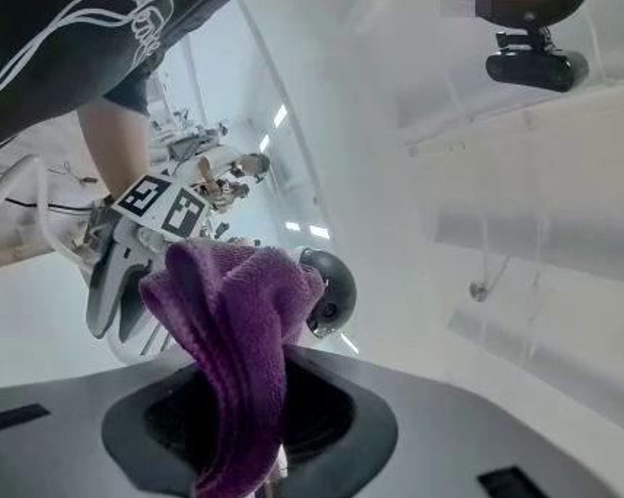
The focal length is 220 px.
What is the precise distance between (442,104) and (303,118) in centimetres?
154.0

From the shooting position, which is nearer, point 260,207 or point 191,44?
point 191,44

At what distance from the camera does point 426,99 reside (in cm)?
217.1

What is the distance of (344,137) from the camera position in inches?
100.02

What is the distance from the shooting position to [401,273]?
10.367 feet

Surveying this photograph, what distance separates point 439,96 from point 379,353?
345.6 cm

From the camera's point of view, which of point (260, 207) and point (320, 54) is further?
point (260, 207)

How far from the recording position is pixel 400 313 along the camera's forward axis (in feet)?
10.832

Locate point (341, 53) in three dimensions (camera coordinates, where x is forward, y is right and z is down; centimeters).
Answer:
(231.5, 52.4, -247.7)

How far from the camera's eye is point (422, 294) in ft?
11.057

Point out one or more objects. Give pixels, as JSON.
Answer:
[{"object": "cloth", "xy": [232, 338]}]

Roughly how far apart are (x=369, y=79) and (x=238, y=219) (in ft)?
18.942

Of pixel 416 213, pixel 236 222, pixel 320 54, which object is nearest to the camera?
pixel 320 54

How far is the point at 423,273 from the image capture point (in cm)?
329.4

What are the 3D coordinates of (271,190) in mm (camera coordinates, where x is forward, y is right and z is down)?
(7301, -1321, -2027)

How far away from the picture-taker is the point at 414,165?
9.141ft

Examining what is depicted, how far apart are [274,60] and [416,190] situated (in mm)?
2447

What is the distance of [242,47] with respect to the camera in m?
3.315
